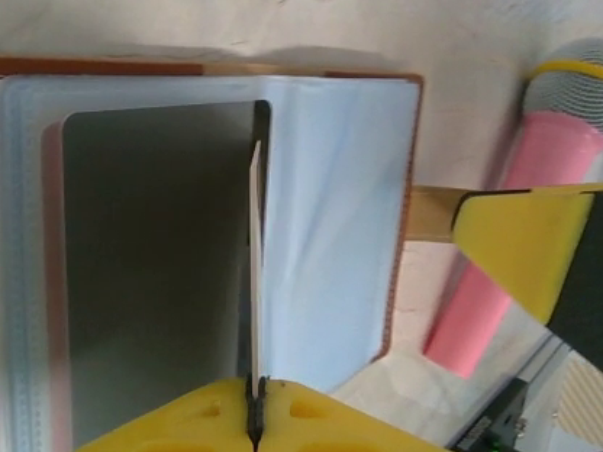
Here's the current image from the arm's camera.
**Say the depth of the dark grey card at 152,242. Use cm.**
11.1 centimeters.

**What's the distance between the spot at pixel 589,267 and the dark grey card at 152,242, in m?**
0.106 meters.

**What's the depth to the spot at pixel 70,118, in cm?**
9.0 centimeters.

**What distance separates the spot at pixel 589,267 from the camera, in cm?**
14.6 centimeters.

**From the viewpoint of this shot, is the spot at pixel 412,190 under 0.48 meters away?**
Yes.

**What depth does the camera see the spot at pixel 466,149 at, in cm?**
25.9 centimeters.

